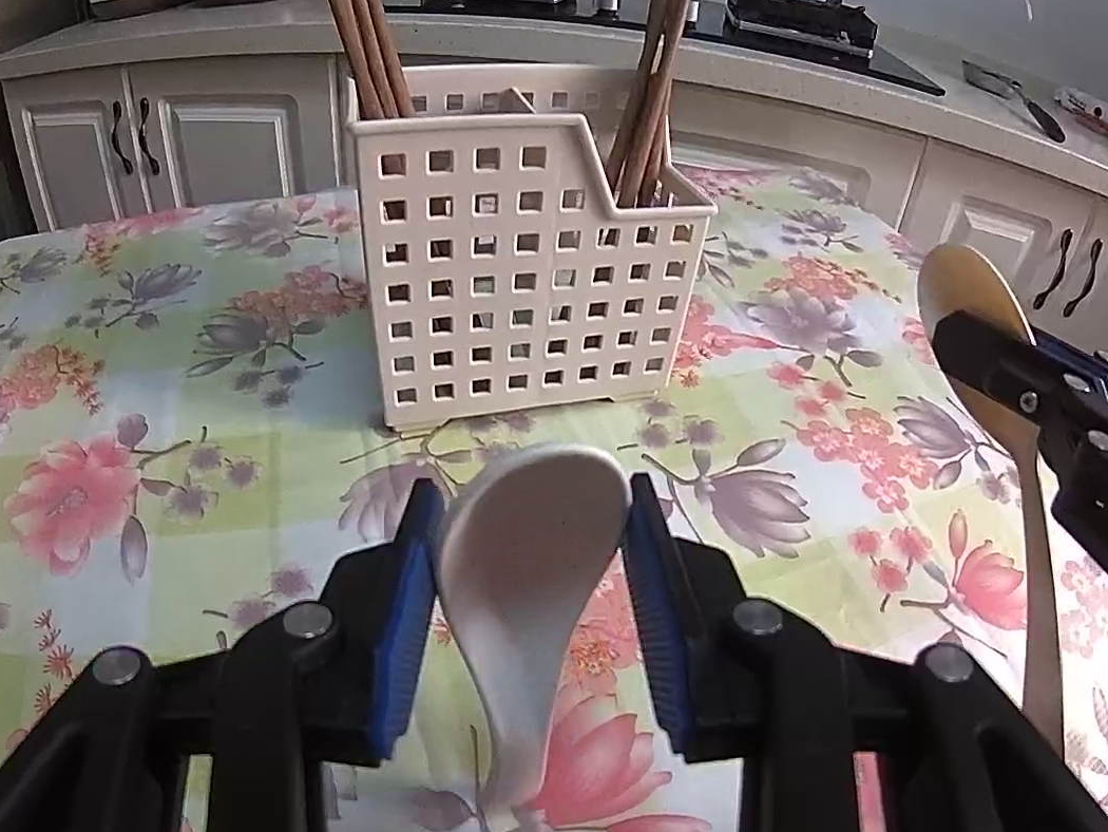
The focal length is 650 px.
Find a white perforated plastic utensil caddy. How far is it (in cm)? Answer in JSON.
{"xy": [515, 288], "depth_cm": 26.3}
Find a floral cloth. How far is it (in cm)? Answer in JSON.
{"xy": [134, 436], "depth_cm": 27.6}
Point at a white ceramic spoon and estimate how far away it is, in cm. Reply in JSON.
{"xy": [533, 531], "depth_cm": 11.9}
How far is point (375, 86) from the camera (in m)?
0.259
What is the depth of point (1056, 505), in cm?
9.9
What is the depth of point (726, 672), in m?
0.073
